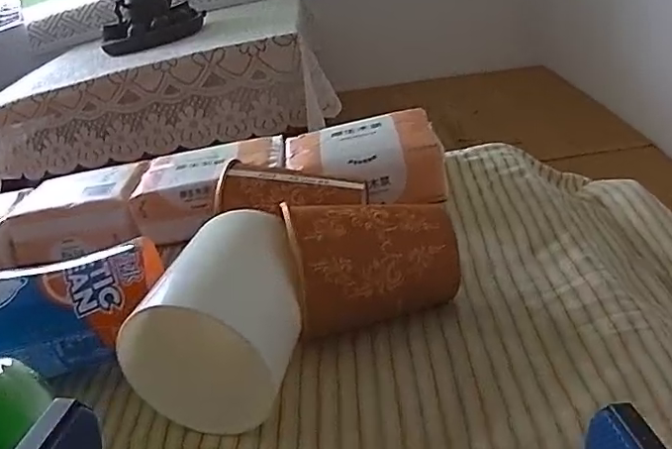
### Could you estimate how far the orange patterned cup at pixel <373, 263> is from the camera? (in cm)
Its depth is about 29.6 centimetres.

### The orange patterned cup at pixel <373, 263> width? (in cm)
About 5.8 centimetres.

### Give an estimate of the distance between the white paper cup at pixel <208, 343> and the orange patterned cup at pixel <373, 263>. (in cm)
That's roughly 9.2 centimetres.

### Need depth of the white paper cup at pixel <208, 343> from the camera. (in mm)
I'd say 244 millimetres.

